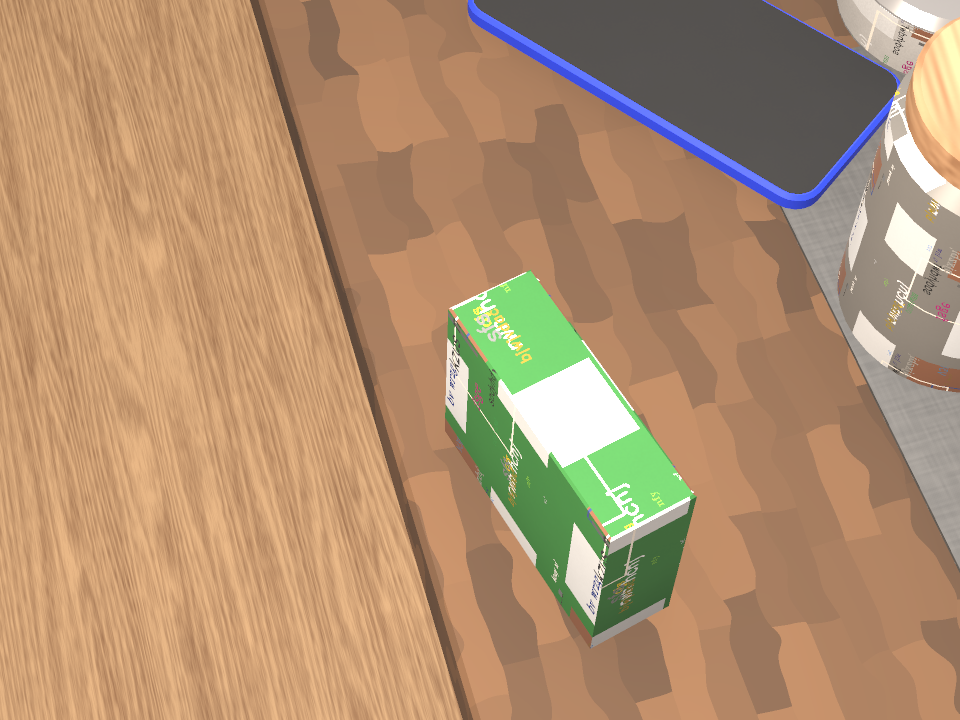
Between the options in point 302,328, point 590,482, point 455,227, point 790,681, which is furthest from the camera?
point 302,328

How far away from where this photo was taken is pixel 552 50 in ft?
2.44

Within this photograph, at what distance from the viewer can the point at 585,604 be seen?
0.61 meters

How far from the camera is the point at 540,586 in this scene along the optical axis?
2.084 ft

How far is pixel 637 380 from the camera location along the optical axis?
0.68 meters

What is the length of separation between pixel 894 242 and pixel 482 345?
0.462 feet

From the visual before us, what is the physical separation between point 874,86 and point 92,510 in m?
0.84

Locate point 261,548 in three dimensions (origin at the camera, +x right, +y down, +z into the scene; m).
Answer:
(-0.157, 0.136, 1.419)

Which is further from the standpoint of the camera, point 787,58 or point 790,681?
point 787,58

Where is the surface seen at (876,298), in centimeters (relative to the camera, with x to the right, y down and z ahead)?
(13.2, -2.0, 65.6)

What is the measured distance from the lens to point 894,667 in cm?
62.4

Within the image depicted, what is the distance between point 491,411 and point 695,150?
16.8 centimetres

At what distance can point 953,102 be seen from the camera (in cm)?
59.5

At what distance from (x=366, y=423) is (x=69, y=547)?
235 mm

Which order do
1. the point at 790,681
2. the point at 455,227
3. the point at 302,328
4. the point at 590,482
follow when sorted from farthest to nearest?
1. the point at 302,328
2. the point at 455,227
3. the point at 790,681
4. the point at 590,482

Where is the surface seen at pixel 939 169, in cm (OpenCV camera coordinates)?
(13.9, -5.8, 59.5)

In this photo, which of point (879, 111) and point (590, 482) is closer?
point (590, 482)

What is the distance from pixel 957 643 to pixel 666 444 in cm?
11.5

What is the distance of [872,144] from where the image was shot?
0.73 metres

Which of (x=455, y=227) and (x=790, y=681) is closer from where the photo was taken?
(x=790, y=681)

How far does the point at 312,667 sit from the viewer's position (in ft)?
4.50

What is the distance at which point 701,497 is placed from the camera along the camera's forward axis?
0.65m

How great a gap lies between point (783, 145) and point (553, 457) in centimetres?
20.4
